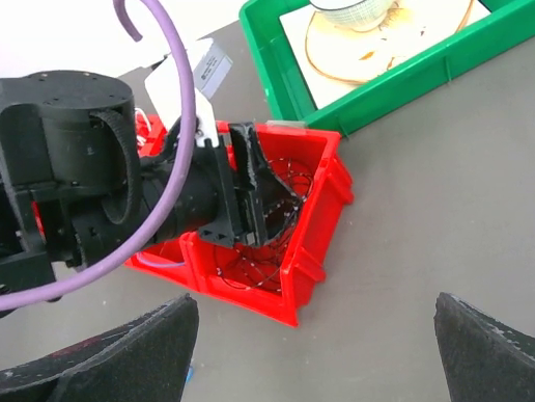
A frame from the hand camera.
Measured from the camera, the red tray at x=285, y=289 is thirty-six centimetres away.
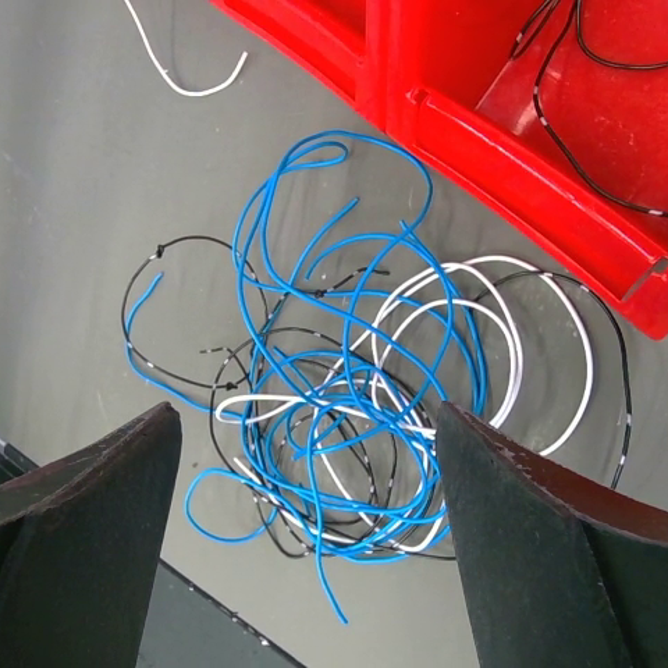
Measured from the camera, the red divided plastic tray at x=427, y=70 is eighteen centimetres away.
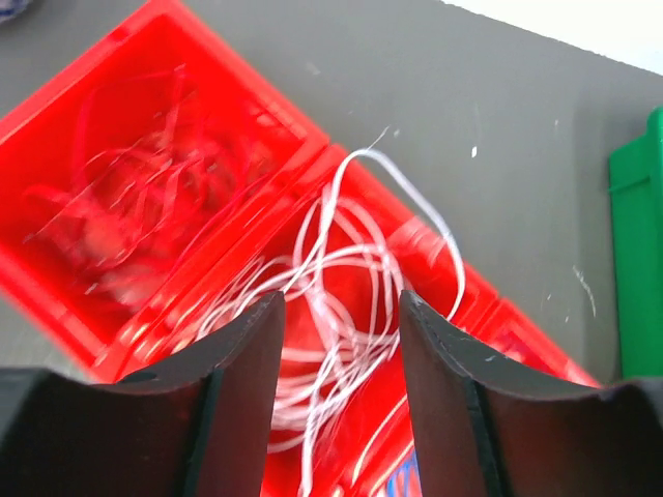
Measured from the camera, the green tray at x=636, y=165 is twenty-nine centimetres away.
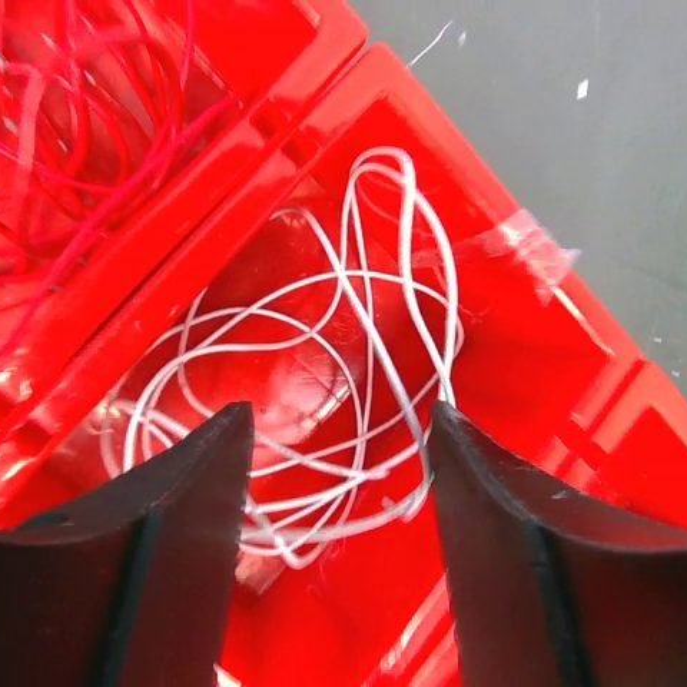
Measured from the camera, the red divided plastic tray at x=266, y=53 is fifteen centimetres away.
